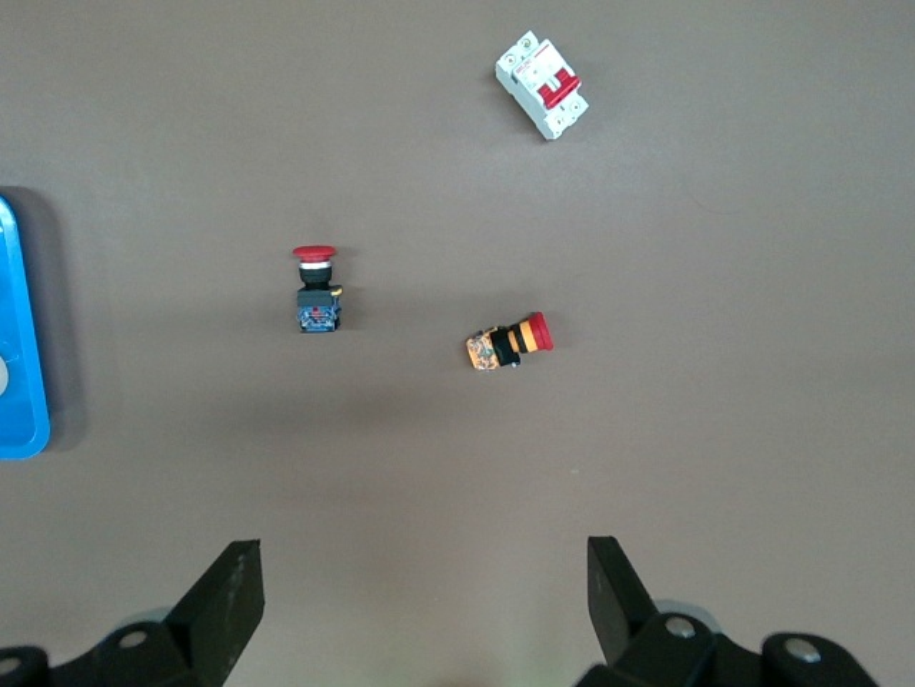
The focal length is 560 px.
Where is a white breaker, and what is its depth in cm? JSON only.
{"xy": [532, 70], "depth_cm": 42.8}
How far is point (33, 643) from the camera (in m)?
0.625
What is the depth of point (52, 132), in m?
0.502
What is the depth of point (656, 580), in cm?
59.9
